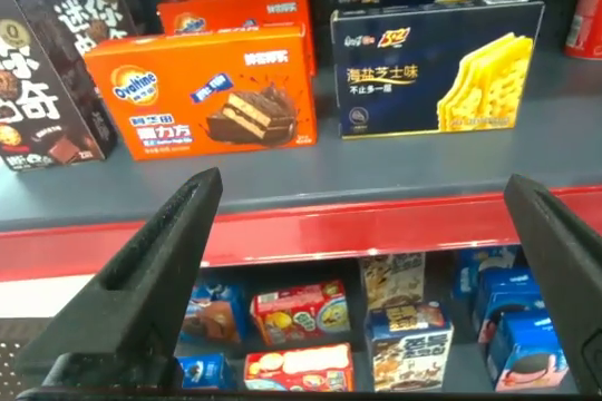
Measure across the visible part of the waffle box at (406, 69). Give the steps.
Real span ~ 16.0 cm
Endpoints: (336, 75), (528, 61)
Apparent span = sqrt((528 - 336)**2 + (75 - 61)**2) = 193 px
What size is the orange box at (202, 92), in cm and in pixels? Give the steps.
Real span ~ 17.4 cm
Endpoints: (104, 102), (310, 83)
Apparent span = sqrt((310 - 104)**2 + (102 - 83)**2) = 207 px
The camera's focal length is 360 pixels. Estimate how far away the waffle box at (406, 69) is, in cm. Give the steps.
Distance = focal length * real span / apparent span = 360 * 16.0 / 193 = 29.8 cm
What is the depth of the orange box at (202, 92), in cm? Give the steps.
Distance = focal length * real span / apparent span = 360 * 17.4 / 207 = 30.3 cm
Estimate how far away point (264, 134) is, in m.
0.326
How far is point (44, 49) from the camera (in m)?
0.283
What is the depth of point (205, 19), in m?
0.420
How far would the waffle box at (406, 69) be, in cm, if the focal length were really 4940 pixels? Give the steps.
Distance = focal length * real span / apparent span = 4940 * 16.0 / 193 = 409.5 cm
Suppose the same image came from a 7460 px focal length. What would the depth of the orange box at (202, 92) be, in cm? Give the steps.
Distance = focal length * real span / apparent span = 7460 * 17.4 / 207 = 627.1 cm
